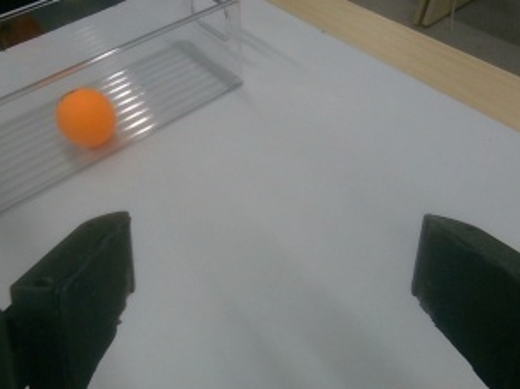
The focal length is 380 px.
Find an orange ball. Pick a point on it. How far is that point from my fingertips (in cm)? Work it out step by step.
Where the fingertips would meet: pixel (268, 228), depth ≈ 11.2 cm
Orange ball: pixel (85, 112), depth ≈ 25.2 cm
Ahead = object depth − fingertip depth = 25.2 − 11.2 = 14.0 cm
Right of the fingertips ≈ -11.2 cm
Down from the fingertips ≈ -7.0 cm
Straight-line distance = √(ahead² + right² + down²) = √(14.0² + (-11.2)² + (-7.0)²) = 19.2 cm
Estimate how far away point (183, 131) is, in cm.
28.5
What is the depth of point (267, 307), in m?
0.20
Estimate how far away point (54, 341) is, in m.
0.06
